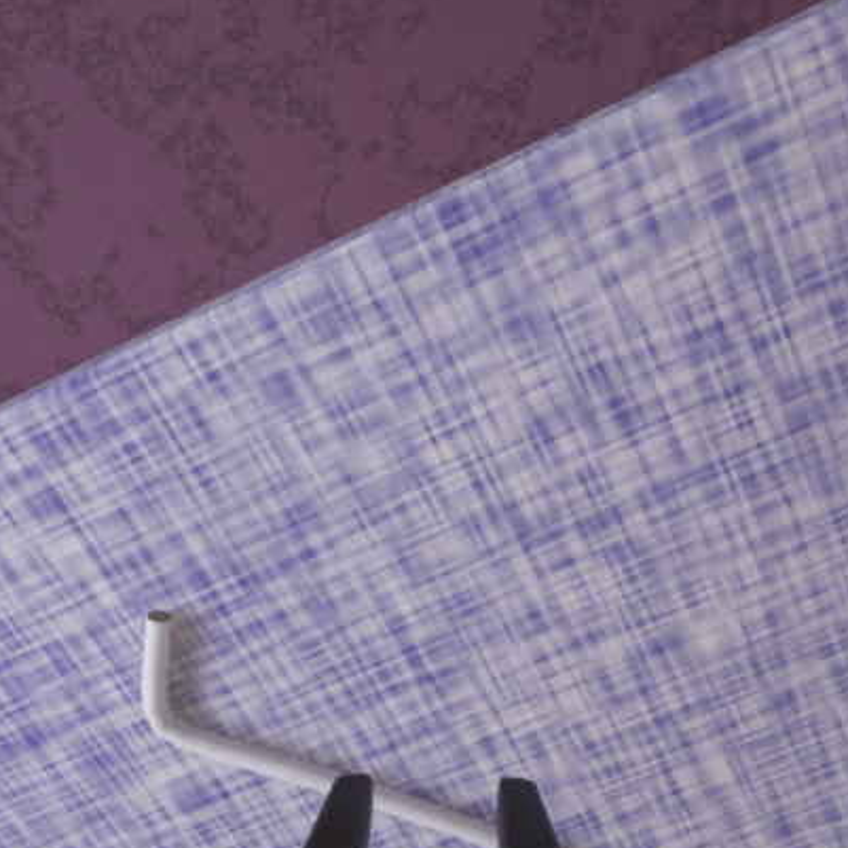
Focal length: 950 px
Estimate how far the surface at (747, 172) sits to the left or right of the gripper tips.
=> right by 72 mm
What vertical jog, in the gripper's frame, puts the fingertips in line with the surface at (713, 166)?
=> up by 48 mm
How far must you still advance to be level with the surface at (635, 187)?
=> ~164 mm
